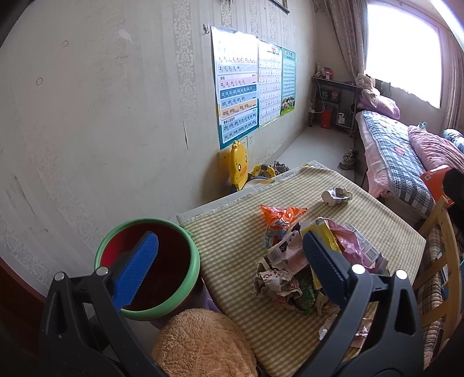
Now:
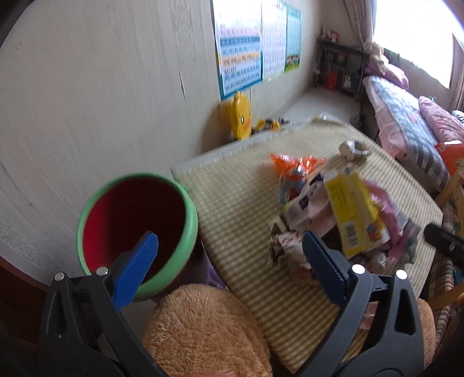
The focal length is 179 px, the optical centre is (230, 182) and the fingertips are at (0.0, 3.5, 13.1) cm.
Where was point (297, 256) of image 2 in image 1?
[274, 288]
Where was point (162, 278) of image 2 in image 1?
[170, 303]
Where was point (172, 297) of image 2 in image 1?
[180, 317]
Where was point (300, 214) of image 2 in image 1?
[279, 256]
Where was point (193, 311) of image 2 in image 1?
[196, 326]
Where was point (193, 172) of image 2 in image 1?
[196, 220]
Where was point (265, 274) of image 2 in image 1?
[252, 301]
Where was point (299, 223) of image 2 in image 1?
[279, 263]
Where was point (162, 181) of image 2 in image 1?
[169, 227]
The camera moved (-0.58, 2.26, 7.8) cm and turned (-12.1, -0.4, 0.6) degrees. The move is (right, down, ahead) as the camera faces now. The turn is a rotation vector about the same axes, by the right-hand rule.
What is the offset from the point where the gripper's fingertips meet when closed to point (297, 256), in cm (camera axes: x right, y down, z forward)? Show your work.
Match in image 1: (274, 288)
Lens distortion: large, but it mostly cancels out here
With the camera's turn undone = (274, 288) rotated by (12.1, 0.4, -0.6) degrees = (272, 242)
Parallax in x = 272 - 297 = -25 px
Pixels from centre = 272 - 230 = 42 px
Depth = (focal length · move right - pixels from centre · move ahead) / parallax = (179 · (-0.58) - 42 · 7.8) / (-25) = (-103.82 - 327.6) / (-25) = -431.42 / (-25) = 17.3 cm
Right of the camera ≈ 7.3 cm
Down from the camera ≈ 8.1 cm
Offset = (right, down, depth) - fingertips = (7.3, 8.1, 17.3) - (0.0, 3.5, 13.1) = (7.3, 4.6, 4.2) cm
If I closed now, would that point be between the fingertips? no
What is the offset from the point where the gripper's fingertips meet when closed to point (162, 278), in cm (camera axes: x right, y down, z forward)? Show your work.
Match in image 1: (170, 303)
Lens distortion: too large to triangulate
Estimated depth ≈ 19.0 cm
Right of the camera ≈ -8.6 cm
Down from the camera ≈ 12.1 cm
Offset = (right, down, depth) - fingertips = (-8.6, 12.1, 19.0) - (0.0, 3.5, 13.1) = (-8.6, 8.6, 5.9) cm
If I closed now, would that point be between the fingertips? no
